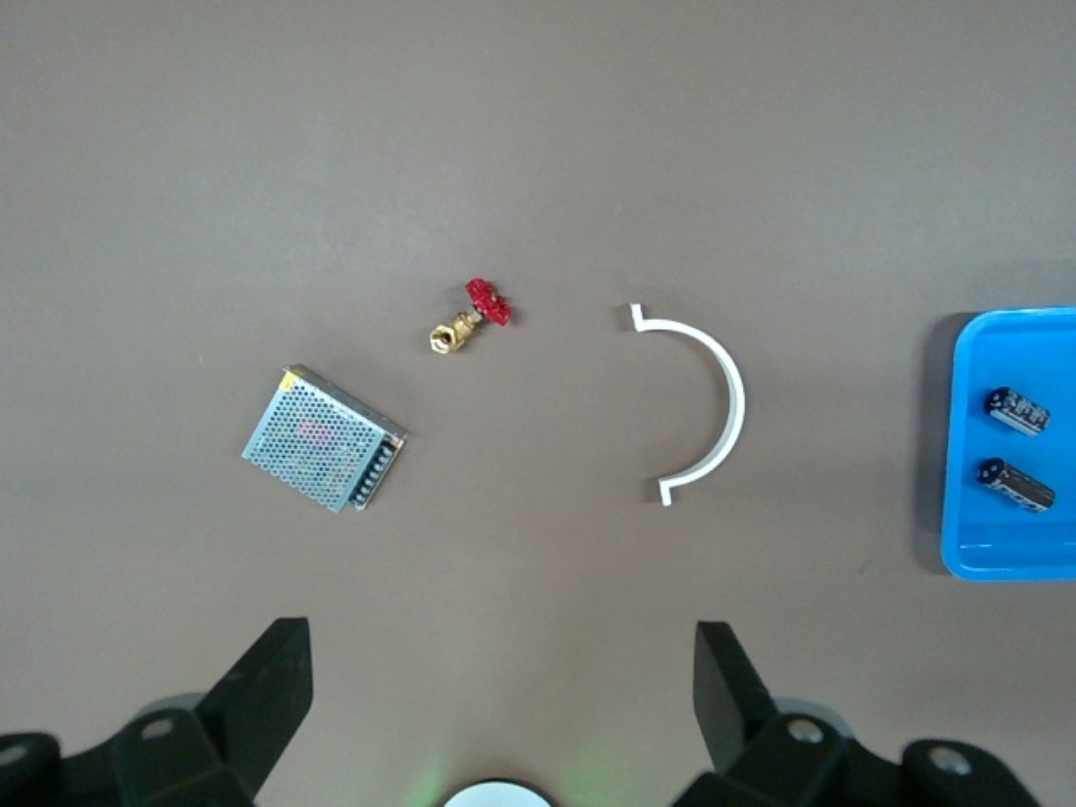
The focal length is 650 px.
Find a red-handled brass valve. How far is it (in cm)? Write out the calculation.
Pixel: (488, 303)
Opposite edges: (434, 330), (500, 296)
Size in pixels = √((500 - 434)² + (330 - 296)²) = 74 px
Real size ≈ 6.9 cm
Distance = focal length × real size / size in pixels = 650 × 6.9 / 74 = 60.6 cm
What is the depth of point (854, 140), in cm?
59.5
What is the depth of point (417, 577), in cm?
68.7
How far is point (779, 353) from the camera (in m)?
0.631
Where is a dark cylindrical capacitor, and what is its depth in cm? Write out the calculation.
Pixel: (1002, 404)
Opposite edges: (989, 396), (1045, 427)
Size in pixels = √((1045 - 989)² + (427 - 396)²) = 64 px
Real size ≈ 5.8 cm
Distance = focal length × real size / size in pixels = 650 × 5.8 / 64 = 58.9 cm
